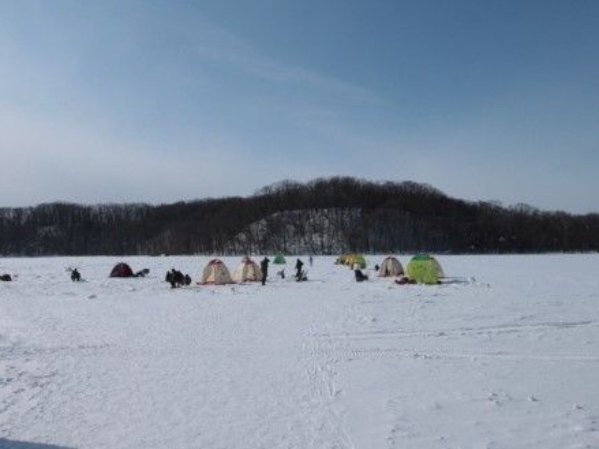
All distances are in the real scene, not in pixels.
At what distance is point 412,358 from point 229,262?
40.2 metres

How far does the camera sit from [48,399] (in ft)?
22.0

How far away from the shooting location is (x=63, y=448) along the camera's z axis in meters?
4.99

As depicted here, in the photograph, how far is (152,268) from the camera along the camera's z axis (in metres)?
41.2

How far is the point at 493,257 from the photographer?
67708 millimetres

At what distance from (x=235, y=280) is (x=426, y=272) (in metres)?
9.94

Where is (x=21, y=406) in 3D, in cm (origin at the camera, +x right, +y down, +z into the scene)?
(-375, 246, 637)

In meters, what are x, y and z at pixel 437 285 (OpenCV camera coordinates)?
(6.30, 2.90, 26.01)

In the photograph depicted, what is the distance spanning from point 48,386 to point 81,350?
3071mm

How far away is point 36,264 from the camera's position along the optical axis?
43220 mm

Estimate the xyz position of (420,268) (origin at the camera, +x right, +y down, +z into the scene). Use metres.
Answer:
(5.81, 2.15, 27.10)

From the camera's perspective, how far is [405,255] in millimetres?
76943

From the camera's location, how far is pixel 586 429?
21.2 ft

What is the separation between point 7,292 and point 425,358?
19.1 m

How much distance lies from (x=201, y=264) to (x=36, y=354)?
36338 mm

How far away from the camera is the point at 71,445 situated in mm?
5068

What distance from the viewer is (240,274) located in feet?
93.3
